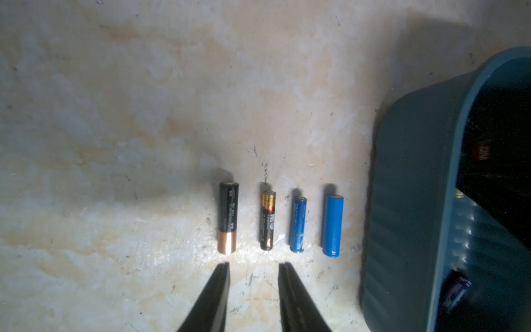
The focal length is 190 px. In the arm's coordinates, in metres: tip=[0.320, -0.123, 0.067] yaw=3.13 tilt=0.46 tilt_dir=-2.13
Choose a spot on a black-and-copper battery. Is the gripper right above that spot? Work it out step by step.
Black-and-copper battery: pixel (227, 225)
Going straight down, the gripper lands at: (243, 228)
Offset right in the picture ~ -0.013 m
Offset up in the picture ~ 0.008 m
Picture right, in the arm's axes = (cos(yaw), sin(yaw)) = (cos(3.13), sin(3.13)) = (-1.000, 0.012)
Picture up, in the arm's axes = (-sin(yaw), cos(yaw)) = (-0.012, -1.000)
Move = offset right * picture right + offset up * picture up = -0.013 * (-1.000, 0.012) + 0.008 * (-0.012, -1.000) = (0.013, -0.008) m
Target = tip + move = (0.320, -0.123) + (0.013, -0.008) = (0.333, -0.131) m
Distance to move = sqrt(0.013**2 + (-0.008)**2) = 0.015 m
Lined up (within 0.02 m)? 0.015 < 0.02, so yes
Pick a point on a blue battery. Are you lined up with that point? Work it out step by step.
Blue battery: pixel (334, 199)
Going straight down, the gripper lands at: (243, 228)
Offset right in the picture ~ 0.073 m
Offset up in the picture ~ 0.020 m
Picture right, in the arm's axes = (cos(yaw), sin(yaw)) = (cos(3.13), sin(3.13)) = (-1.000, 0.012)
Picture up, in the arm's axes = (-sin(yaw), cos(yaw)) = (-0.012, -1.000)
Move = offset right * picture right + offset up * picture up = 0.073 * (-1.000, 0.012) + 0.020 * (-0.012, -1.000) = (-0.073, -0.019) m
Target = tip + move = (0.320, -0.123) + (-0.073, -0.019) = (0.247, -0.142) m
Distance to move = sqrt((-0.073)**2 + (-0.019)**2) = 0.075 m
Lined up (within 0.02 m)? 0.075 >= 0.02, so no
